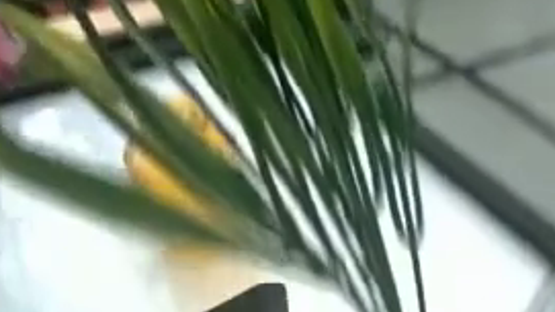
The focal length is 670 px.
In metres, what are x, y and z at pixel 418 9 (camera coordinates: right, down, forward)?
(0.613, -0.635, 2.844)

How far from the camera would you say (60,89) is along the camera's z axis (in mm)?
709

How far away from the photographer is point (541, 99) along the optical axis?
2150 mm

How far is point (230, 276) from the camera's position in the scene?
468 millimetres

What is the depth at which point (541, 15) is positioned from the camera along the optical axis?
270.0 cm

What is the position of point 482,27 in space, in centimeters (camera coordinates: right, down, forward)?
(84.1, -53.2, 265.3)

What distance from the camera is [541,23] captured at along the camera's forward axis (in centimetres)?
264.4

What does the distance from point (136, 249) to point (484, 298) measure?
0.814 ft

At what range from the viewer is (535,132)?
2.00 meters

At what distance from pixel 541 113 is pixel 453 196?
68.42 inches

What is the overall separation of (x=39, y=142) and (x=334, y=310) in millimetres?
328

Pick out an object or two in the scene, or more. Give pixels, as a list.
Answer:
- stems (347, 132)

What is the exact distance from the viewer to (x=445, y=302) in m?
0.42

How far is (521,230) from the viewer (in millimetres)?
457
